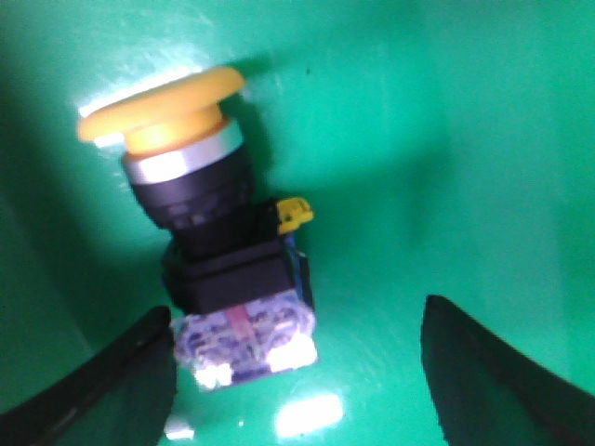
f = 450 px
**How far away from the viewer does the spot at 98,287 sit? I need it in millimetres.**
142 millimeters

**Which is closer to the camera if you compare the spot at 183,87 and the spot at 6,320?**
the spot at 183,87

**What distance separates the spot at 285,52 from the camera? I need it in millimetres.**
126 millimeters

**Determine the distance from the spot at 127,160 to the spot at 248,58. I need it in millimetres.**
44 millimeters

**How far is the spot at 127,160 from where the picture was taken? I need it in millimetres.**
108 millimeters

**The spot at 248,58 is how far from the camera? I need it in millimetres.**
126 millimeters

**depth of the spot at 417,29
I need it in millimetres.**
126 millimeters

